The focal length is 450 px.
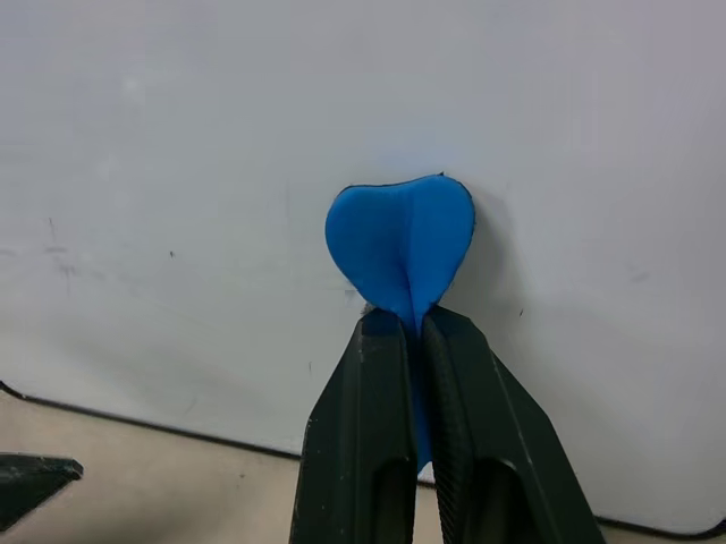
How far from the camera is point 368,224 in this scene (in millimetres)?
90

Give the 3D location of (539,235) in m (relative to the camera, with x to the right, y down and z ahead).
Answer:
(0.040, -0.008, 0.097)

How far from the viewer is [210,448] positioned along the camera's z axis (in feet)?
0.584

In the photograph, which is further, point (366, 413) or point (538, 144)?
point (538, 144)

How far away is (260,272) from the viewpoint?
0.118 m

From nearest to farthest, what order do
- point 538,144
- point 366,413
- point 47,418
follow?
1. point 366,413
2. point 538,144
3. point 47,418

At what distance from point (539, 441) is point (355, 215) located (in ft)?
0.168

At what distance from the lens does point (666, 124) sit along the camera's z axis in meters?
0.081

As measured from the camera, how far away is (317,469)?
0.060 m

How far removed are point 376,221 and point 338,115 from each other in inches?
1.01

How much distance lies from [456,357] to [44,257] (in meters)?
0.134

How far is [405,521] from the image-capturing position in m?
0.065

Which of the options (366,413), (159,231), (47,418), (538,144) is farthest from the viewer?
(47,418)

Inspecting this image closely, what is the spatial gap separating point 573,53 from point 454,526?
0.082m

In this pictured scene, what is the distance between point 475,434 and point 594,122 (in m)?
0.062

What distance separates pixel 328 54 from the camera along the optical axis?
9.0cm

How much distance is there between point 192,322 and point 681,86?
0.131 meters

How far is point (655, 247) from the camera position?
0.091 metres

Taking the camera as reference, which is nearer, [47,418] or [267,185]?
[267,185]

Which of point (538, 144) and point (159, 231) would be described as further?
point (159, 231)

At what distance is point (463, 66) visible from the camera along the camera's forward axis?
0.085 meters

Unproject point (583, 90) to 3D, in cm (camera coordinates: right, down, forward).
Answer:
(4.2, -3.3, 8.1)

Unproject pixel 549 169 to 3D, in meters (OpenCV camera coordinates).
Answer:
(0.039, -0.021, 0.090)
